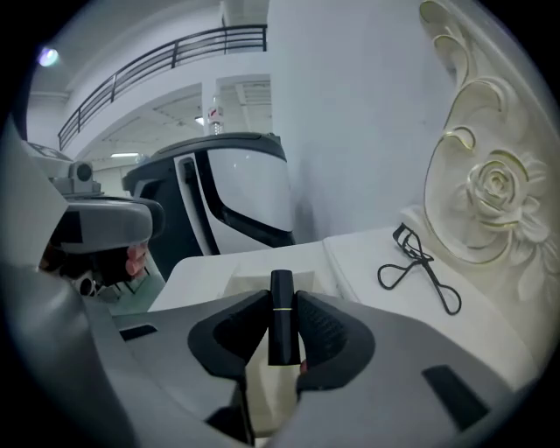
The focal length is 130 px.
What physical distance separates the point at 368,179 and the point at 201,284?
39.9 cm

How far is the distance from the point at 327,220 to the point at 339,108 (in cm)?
37.2

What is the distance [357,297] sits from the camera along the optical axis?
8.9cm

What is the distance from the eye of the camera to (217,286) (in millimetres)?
209

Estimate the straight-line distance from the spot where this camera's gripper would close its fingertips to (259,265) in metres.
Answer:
0.156

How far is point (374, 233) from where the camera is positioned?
6.31 inches

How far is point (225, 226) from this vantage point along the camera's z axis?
0.417 meters

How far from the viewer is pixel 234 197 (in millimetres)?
397

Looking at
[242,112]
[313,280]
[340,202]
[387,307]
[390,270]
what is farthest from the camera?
[242,112]

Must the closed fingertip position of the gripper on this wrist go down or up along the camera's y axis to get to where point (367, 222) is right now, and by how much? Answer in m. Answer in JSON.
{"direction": "up", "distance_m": 0.062}

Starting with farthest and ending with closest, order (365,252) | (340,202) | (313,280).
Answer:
(340,202), (313,280), (365,252)

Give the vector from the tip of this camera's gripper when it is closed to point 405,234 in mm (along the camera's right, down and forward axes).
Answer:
(136, -45, 4)

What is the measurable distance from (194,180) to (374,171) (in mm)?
471

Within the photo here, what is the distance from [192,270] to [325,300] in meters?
0.275

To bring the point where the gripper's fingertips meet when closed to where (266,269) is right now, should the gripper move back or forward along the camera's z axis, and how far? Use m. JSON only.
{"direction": "forward", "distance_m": 0.138}

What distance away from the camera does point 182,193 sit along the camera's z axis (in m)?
0.352

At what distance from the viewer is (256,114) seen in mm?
2537

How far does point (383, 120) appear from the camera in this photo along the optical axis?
0.552 ft

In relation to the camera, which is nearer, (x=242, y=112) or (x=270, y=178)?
(x=270, y=178)

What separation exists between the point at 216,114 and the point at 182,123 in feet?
11.779

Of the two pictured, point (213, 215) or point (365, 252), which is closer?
point (365, 252)

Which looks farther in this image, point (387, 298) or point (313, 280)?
point (313, 280)

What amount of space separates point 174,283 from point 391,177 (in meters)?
0.457

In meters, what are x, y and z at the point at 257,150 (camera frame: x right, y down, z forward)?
(-0.078, -0.233, 0.372)

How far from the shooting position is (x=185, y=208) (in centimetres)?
37.1

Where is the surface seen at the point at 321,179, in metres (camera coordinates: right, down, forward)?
(0.149, -0.182, 0.488)

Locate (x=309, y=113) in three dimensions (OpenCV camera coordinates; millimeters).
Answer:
(112, -486, 461)
